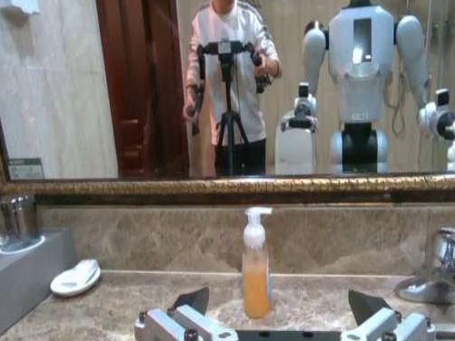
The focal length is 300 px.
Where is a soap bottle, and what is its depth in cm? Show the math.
Location: (255, 255)
Opposite edges: (242, 262), (269, 263)
Size in the image = √((269 - 242)² + (263 - 262)²) = 27 px
True size ≈ 4.9 cm
Distance from the camera = focal length × true size / size in the image = 300 × 4.9 / 27 = 54.4 cm
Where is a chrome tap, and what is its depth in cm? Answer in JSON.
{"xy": [440, 283], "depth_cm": 53.5}
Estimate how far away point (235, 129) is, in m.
1.661
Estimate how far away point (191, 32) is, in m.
1.938
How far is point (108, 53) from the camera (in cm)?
177.0
